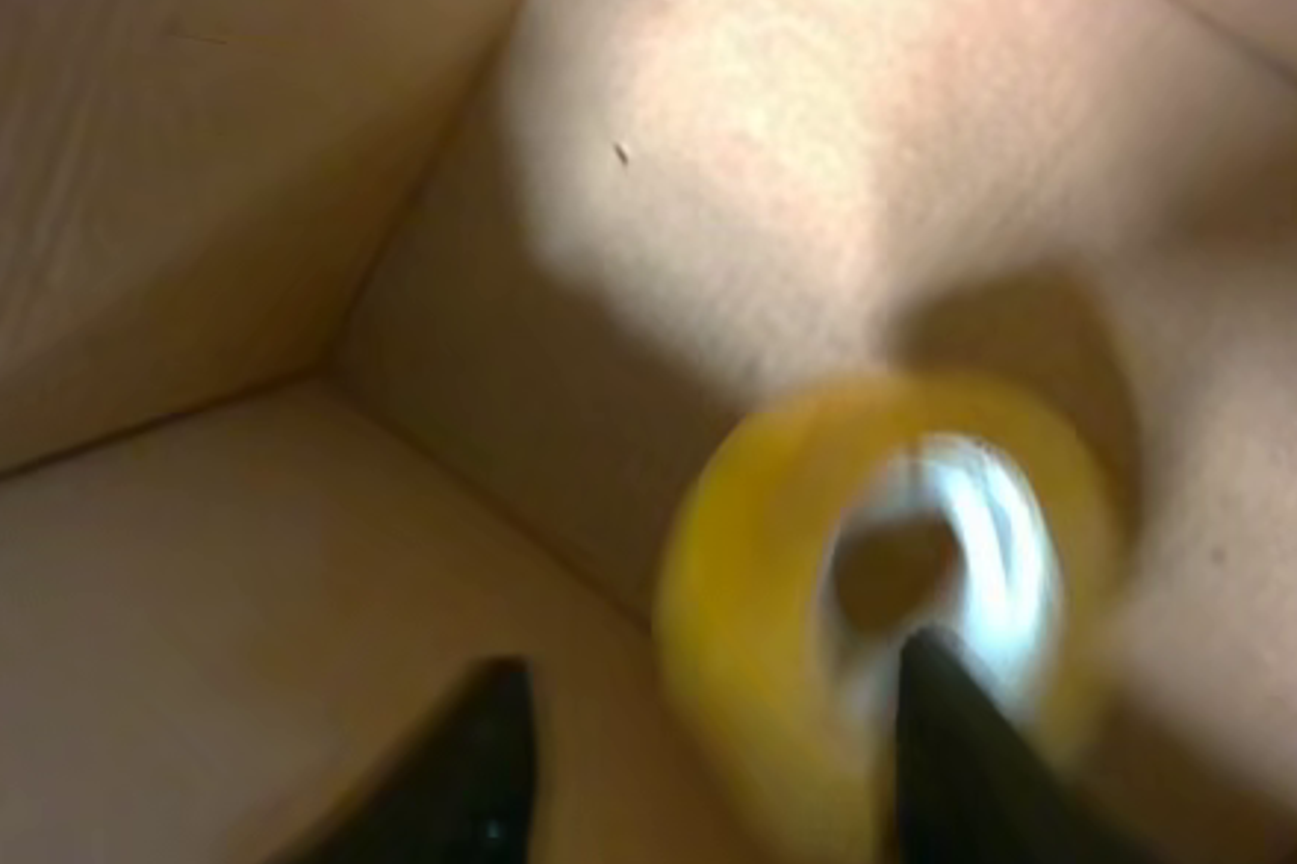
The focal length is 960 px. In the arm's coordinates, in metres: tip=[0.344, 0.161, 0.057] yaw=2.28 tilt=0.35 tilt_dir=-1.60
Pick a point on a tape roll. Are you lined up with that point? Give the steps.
Tape roll: at (897, 505)
Where the gripper would land: (765, 570)
Gap right in the picture ≈ 0.017 m
Gap up in the picture ≈ 0.006 m
Picture right, in the arm's axes = (cos(yaw), sin(yaw)) = (cos(2.28), sin(2.28)) = (-0.651, 0.759)
Picture up, in the arm's axes = (-sin(yaw), cos(yaw)) = (-0.759, -0.651)
Move = gap right * picture right + gap up * picture up = 0.017 * (-0.651, 0.759) + 0.006 * (-0.759, -0.651) = (-0.016, 0.009) m
New position = tip + move = (0.344, 0.161) + (-0.016, 0.009) = (0.328, 0.170) m
Distance to move = sqrt((-0.016)^2 + 0.009^2) = 0.018 m
Lined up (within 0.02 m)? 0.018 < 0.02, so yes
